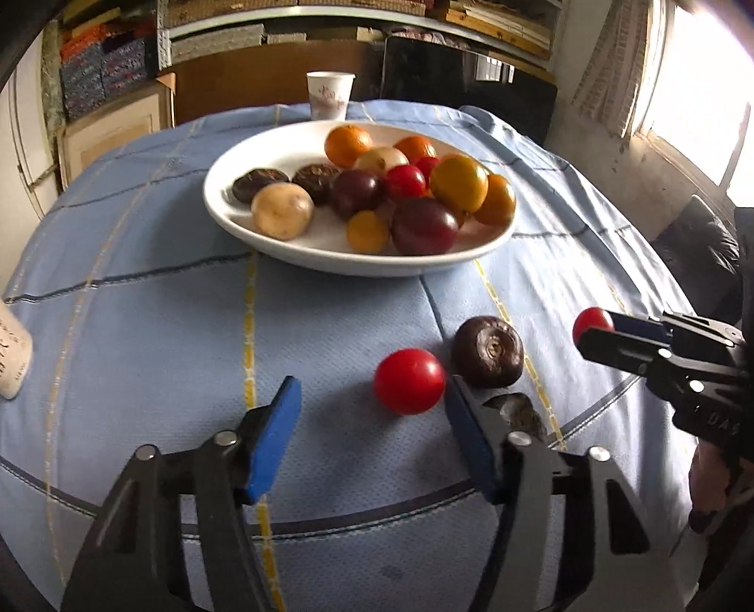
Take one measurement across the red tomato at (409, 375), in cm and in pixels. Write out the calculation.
True span ~ 3.0 cm
Edges: (409, 348), (409, 415)
Apparent span = 415 - 348 = 67 px
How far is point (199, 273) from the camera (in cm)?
17.1
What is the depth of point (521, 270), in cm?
21.1
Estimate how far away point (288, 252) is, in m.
0.140
